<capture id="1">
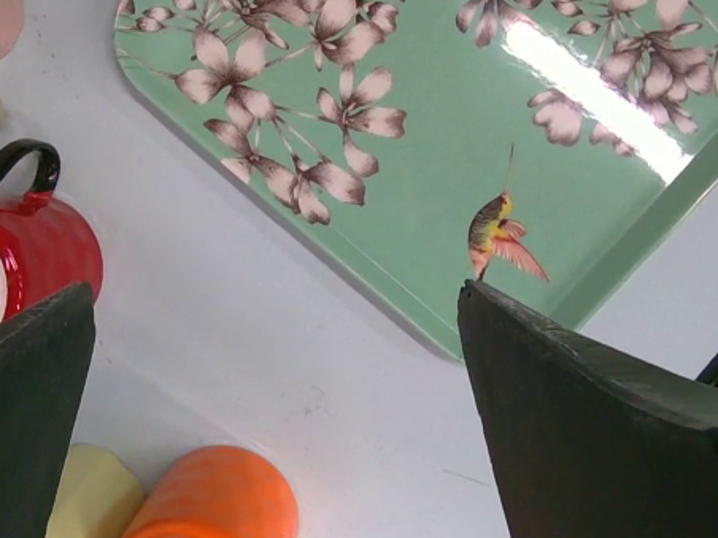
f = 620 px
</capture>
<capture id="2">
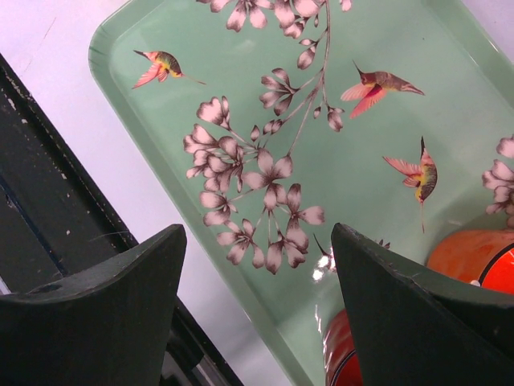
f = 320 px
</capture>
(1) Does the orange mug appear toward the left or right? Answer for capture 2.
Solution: Right.
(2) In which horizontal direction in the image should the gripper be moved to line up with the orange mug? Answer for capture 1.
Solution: Left.
